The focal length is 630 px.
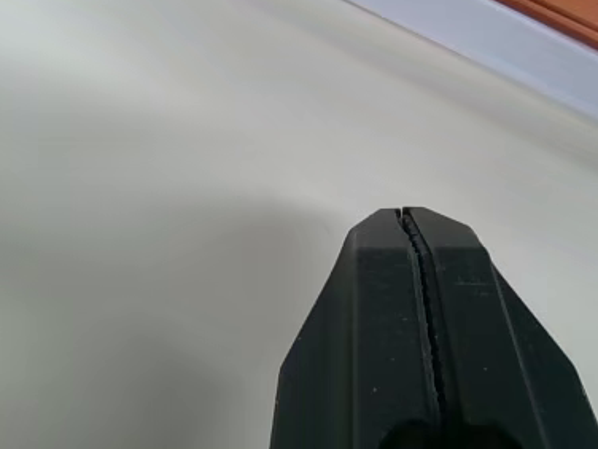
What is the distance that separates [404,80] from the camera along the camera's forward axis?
0.533 feet

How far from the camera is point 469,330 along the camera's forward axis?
6.4cm

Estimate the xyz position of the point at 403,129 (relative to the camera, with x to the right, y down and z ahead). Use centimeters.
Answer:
(2.6, -2.4, 15.5)

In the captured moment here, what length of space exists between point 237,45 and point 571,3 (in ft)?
0.29

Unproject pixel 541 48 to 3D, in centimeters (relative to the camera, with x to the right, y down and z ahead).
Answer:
(6.4, -4.6, 15.7)

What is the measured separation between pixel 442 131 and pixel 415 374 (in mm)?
107

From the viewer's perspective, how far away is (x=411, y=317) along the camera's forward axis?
0.07m

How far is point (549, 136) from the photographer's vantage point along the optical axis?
0.534ft

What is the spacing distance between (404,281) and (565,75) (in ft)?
0.39

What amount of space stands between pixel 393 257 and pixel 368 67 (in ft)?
0.33

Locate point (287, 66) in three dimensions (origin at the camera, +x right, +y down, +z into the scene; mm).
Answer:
(-3, -40, 158)

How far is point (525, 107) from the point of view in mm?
166

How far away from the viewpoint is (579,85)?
0.16 meters

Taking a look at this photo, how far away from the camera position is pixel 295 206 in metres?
0.14

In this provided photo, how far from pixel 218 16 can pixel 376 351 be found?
12.3cm

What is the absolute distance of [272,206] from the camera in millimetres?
136

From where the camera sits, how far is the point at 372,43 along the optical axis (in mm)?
167
